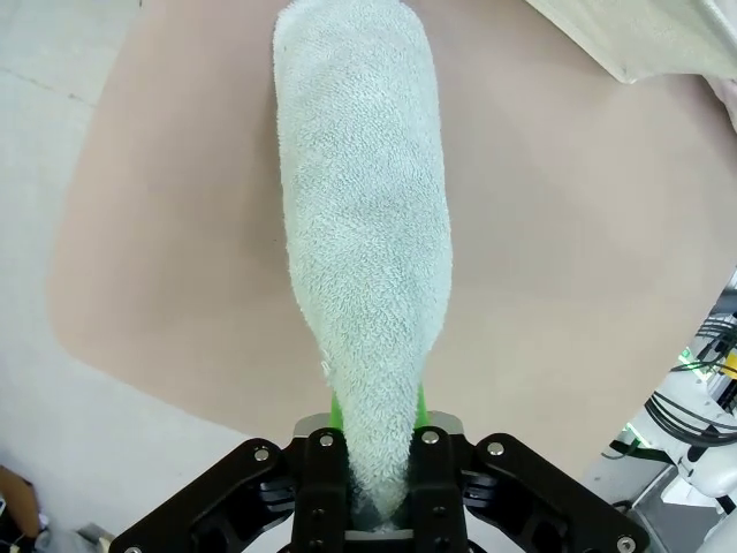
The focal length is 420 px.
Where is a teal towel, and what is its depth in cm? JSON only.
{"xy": [366, 224], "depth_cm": 14.5}
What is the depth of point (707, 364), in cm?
50.1
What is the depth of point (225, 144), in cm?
24.2
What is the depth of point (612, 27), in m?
0.192
